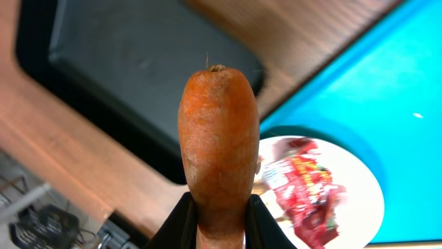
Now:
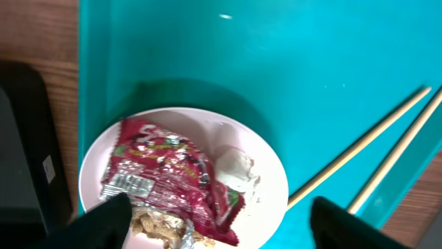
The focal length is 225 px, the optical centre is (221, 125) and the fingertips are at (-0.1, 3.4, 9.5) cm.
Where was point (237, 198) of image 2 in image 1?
[332, 227]
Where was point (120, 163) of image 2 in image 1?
[281, 160]
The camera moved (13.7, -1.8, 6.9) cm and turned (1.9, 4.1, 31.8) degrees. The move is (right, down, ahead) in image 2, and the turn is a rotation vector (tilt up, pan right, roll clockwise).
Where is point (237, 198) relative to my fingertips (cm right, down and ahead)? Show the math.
In image 1: (332, 227)
Lens distortion: small
With the camera's turn undone = (332, 227) rotated by (-1.9, -4.1, -31.8) degrees = (352, 164)
Parallax in x = 352 - 237 = 115 px
Pixels from centre = 352 - 221 = 131 px
Depth = (focal length * move right - pixels from centre * move ahead) / parallax = (225 * 13.7 - 131 * 6.9) / 115 = (3082.5 - 903.9) / 115 = 2178.6 / 115 = 18.9 cm
Right of the camera = (x - centre x) * depth / focal length = (237 - 221) * 18.9 / 225 = 1.3 cm
Down from the camera = (y - centre y) * depth / focal length = (198 - 125) * 18.9 / 225 = 6.1 cm
Offset = (right, down, depth) - fingertips = (1.3, 6.1, 18.9) - (-0.1, 3.4, 9.5) = (1.4, 2.7, 9.4) cm
If I closed now, would that point be between the fingertips? no
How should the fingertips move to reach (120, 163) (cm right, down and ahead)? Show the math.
In image 1: (281, 160)
Lens distortion: small
With the camera's turn undone = (281, 160) rotated by (-1.9, -4.1, -31.8) degrees = (276, 134)
Parallax in x = 276 - 120 = 156 px
Pixels from centre = 276 - 221 = 55 px
Depth = (focal length * move right - pixels from centre * move ahead) / parallax = (225 * 13.7 - 55 * 6.9) / 156 = (3082.5 - 379.5) / 156 = 2703 / 156 = 17.3 cm
Right of the camera = (x - centre x) * depth / focal length = (120 - 221) * 17.3 / 225 = -7.8 cm
Down from the camera = (y - centre y) * depth / focal length = (163 - 125) * 17.3 / 225 = 2.9 cm
Offset = (right, down, depth) - fingertips = (-7.8, 2.9, 17.3) - (-0.1, 3.4, 9.5) = (-7.7, -0.5, 7.8) cm
If I closed now, would that point be between the fingertips? no
